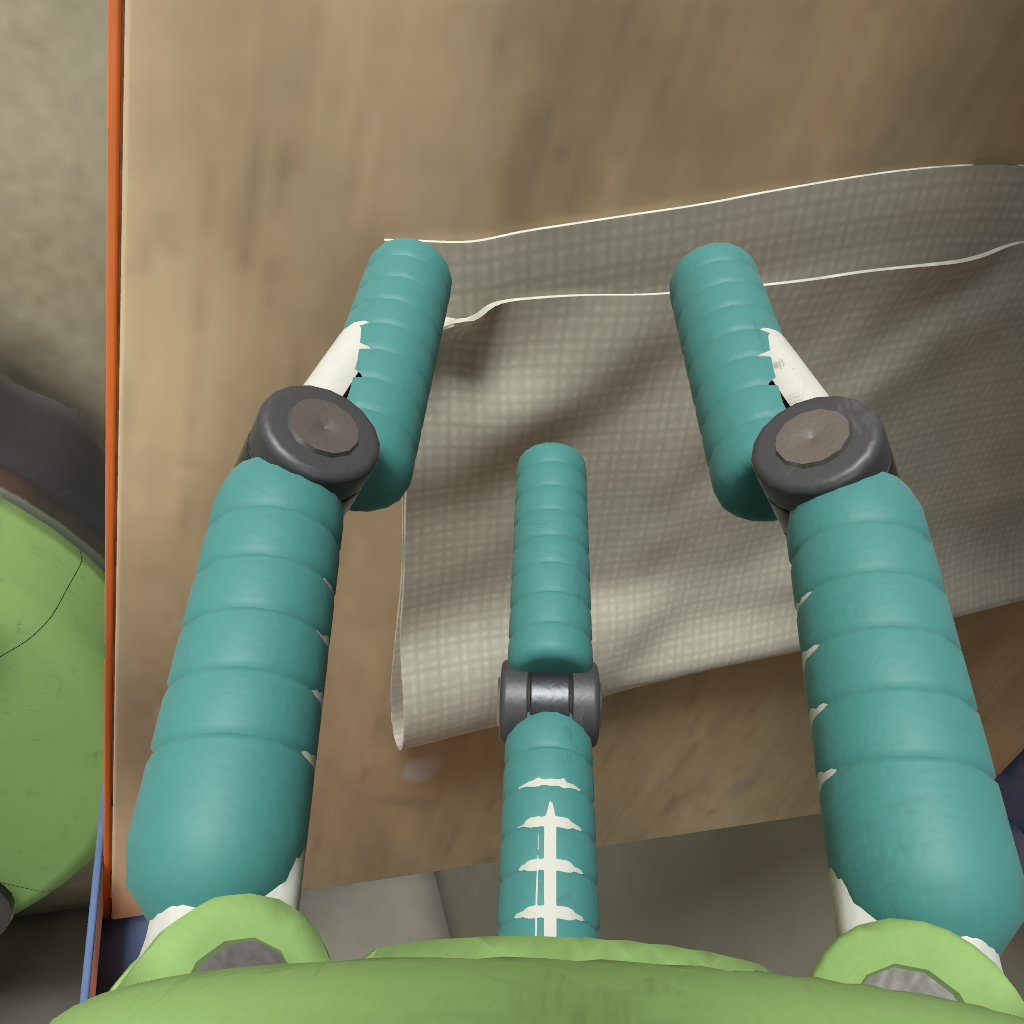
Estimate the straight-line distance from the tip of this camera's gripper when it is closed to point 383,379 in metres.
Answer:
0.039

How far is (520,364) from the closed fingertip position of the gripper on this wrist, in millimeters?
50

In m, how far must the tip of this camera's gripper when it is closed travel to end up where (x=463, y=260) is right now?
0.048

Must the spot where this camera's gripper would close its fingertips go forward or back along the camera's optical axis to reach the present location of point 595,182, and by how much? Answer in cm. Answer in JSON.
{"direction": "forward", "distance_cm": 3.2}

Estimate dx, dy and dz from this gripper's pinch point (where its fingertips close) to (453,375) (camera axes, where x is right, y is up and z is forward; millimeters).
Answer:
(-20, 10, 45)

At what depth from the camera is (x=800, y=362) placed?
99 mm

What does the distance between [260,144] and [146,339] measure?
43 millimetres

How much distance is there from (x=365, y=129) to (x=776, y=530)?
16.6cm

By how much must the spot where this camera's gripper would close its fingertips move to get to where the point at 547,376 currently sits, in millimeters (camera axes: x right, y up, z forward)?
(1, 11, 51)

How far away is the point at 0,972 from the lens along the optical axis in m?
1.004

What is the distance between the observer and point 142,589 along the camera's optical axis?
0.606 feet

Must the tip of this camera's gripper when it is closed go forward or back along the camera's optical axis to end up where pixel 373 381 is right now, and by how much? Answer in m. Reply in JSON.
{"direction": "back", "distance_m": 0.032}

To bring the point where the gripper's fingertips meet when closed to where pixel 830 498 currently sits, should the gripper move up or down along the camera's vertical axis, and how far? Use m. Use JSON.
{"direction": "down", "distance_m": 0.019}

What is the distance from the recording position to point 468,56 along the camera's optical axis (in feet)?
0.457

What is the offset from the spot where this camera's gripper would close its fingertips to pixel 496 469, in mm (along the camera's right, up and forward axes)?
(-11, -10, 63)

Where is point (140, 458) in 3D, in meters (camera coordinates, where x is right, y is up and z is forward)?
(-0.079, 0.011, 0.165)

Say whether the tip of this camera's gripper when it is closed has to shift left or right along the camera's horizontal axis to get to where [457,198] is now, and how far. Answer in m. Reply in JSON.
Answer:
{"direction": "left", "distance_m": 0.018}

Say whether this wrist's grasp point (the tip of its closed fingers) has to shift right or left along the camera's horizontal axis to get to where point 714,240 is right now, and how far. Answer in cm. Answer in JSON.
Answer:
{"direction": "right", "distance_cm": 3.8}

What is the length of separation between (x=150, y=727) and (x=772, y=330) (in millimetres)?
190

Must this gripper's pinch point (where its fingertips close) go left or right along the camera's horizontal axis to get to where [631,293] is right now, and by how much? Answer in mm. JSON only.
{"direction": "right", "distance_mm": 20}
